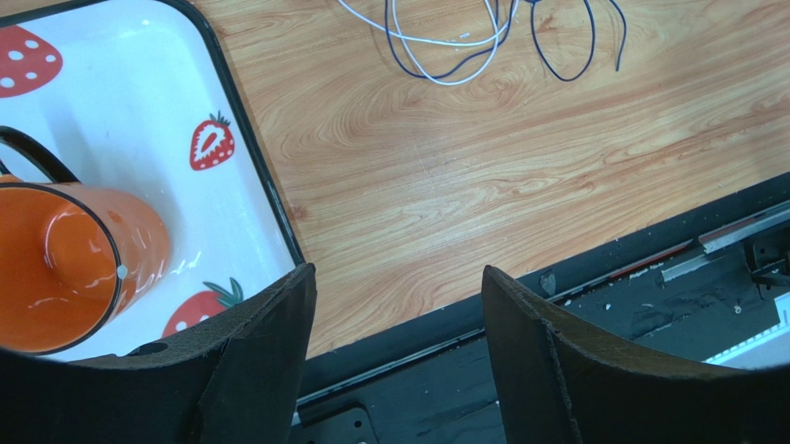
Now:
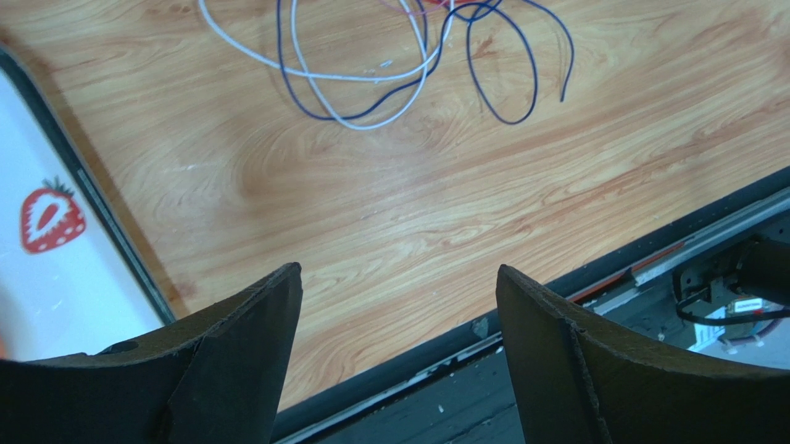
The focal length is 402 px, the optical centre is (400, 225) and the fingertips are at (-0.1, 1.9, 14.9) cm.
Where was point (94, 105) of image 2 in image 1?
[249, 61]
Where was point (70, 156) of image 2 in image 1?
[234, 96]
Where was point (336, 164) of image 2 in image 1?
[423, 115]
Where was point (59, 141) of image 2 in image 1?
[228, 84]
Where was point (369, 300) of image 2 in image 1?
[448, 238]
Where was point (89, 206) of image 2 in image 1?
[241, 136]
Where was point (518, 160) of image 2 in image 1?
[579, 121]
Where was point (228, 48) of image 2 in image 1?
[346, 20]
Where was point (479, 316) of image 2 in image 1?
[547, 267]
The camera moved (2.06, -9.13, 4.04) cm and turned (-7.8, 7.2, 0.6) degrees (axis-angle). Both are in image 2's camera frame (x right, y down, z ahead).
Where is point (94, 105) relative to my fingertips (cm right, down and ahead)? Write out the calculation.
In image 1: (249, 61)
Lens distortion: small
Without the rotation = (249, 61) rotated by (7.8, -7.2, -0.6) degrees = (172, -18)
Disparity in y = -18 - 105 = -123 px
Pixels from centre = -18 - 225 = -243 px
Depth = (focal length * move down - pixels from centre * move ahead) / disparity = (402 * (-9.13) - (-243) * 4.04) / (-123) = (-3670.26 - (-981.72)) / (-123) = -2688.54 / (-123) = 21.9 cm
Right of the camera ≈ -16.9 cm
Down from the camera ≈ -6.6 cm
From the fingertips = (right, down, depth) - fingertips = (-16.9, -6.6, 21.9) - (-0.1, 1.9, 14.9) = (-16.8, -8.5, 7.0) cm
Would closing now pinch that exact spot? no
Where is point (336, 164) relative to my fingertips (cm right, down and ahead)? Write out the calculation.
In image 1: (423, 115)
Lens distortion: small
Without the rotation = (423, 115) rotated by (7.8, -7.2, -0.6) degrees = (371, 53)
Disparity in y = 53 - 164 = -111 px
Pixels from centre = 53 - 225 = -172 px
Depth = (focal length * move down - pixels from centre * move ahead) / disparity = (402 * (-9.13) - (-172) * 4.04) / (-111) = (-3670.26 - (-694.88)) / (-111) = -2975.38 / (-111) = 26.8 cm
Right of the camera = (x - centre x) * depth / focal length = (336 - 400) * 26.8 / 402 = -4.3 cm
Down from the camera = (y - centre y) * depth / focal length = (164 - 225) * 26.8 / 402 = -4.1 cm
From the fingertips = (right, down, depth) - fingertips = (-4.3, -4.1, 26.8) - (-0.1, 1.9, 14.9) = (-4.2, -6.0, 11.9) cm
Would closing now pinch that exact spot? no
